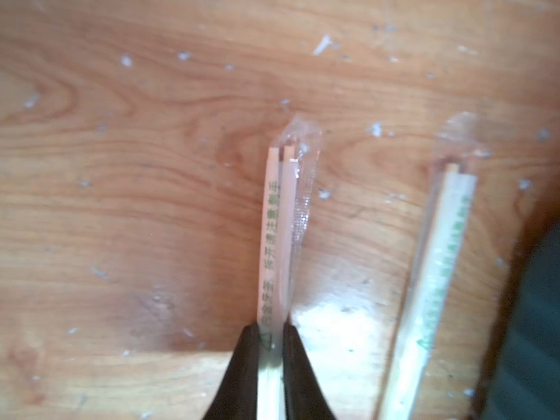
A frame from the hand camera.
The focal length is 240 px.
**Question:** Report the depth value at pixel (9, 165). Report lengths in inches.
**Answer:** roughly 2.9 inches

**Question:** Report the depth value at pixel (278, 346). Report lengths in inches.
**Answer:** roughly 3.7 inches

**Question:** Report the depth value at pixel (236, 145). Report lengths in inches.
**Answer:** roughly 3.2 inches

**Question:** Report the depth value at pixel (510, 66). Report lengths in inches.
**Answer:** roughly 3.4 inches

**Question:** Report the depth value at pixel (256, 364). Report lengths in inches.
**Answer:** roughly 3.1 inches

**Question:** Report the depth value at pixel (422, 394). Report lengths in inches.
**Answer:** roughly 4.5 inches

